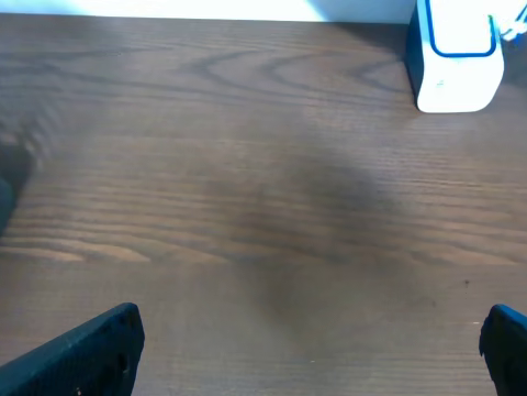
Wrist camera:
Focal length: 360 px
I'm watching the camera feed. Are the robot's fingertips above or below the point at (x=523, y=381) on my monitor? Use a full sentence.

The robot's fingertips appear above the point at (x=523, y=381) in the picture.

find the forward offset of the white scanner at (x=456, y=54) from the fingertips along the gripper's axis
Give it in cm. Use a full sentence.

In the gripper's forward direction, the gap from the tips to the white scanner at (x=456, y=54) measures 33.7 centimeters.

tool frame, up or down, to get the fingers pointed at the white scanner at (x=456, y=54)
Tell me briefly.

Move up.

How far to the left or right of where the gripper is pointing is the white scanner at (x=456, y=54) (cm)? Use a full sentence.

Measured sideways from the fingers, the position of the white scanner at (x=456, y=54) is 15.5 centimeters to the right.

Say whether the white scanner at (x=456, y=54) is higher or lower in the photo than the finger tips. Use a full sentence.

The white scanner at (x=456, y=54) is higher in the photo.

